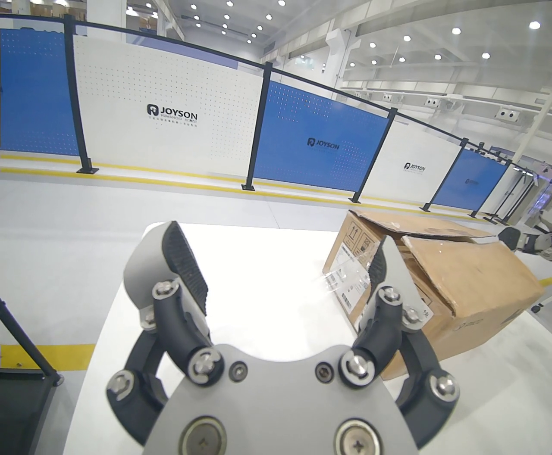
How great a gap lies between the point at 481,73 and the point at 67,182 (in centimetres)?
902.4

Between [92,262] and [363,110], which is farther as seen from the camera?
[363,110]

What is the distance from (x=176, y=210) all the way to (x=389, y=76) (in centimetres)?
744.0

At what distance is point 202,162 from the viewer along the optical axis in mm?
2061

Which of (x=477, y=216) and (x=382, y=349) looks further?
(x=477, y=216)

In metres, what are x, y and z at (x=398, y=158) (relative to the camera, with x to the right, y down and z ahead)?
(1.498, -0.881, 2.578)

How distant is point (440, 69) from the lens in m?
5.457

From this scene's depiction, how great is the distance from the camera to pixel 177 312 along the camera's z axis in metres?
0.075

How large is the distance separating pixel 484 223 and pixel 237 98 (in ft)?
14.872

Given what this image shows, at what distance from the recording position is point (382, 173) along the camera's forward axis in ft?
8.738

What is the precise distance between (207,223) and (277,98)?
1.344 m

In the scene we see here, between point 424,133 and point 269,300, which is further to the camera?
point 424,133

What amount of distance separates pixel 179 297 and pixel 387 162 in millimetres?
2992

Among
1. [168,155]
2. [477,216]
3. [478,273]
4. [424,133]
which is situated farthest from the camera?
[477,216]

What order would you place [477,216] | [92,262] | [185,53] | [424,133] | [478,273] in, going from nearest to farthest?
[478,273]
[92,262]
[185,53]
[424,133]
[477,216]

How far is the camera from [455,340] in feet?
0.918

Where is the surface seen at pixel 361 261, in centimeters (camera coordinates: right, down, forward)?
(13.4, 5.5, 34.2)

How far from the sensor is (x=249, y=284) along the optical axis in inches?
15.80

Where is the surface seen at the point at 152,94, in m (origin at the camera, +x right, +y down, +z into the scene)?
(-1.052, -1.098, 1.617)

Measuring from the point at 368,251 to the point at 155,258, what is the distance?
31.4 centimetres

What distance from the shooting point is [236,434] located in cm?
4.9

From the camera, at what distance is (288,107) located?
1985mm

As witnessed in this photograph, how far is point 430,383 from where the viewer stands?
2.52 inches
